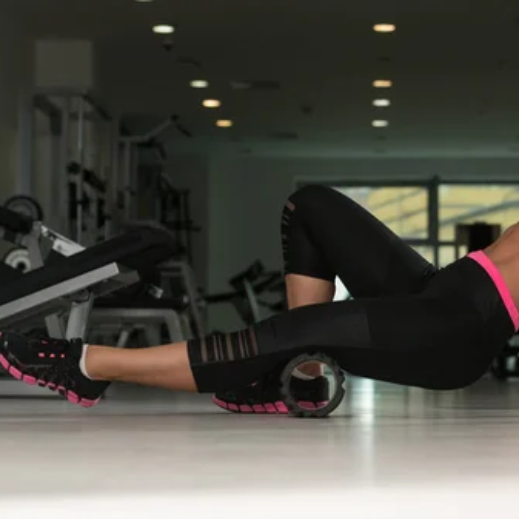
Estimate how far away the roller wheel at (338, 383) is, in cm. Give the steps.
Edges: (280, 381), (345, 381)
True span: about 12.7 cm
Span in the image = 345 - 280 = 65 px
Focal length: about 1260 px
Distance from the camera = focal length * true span / span in the image = 1260 * 12.7 / 65 = 246.2 cm
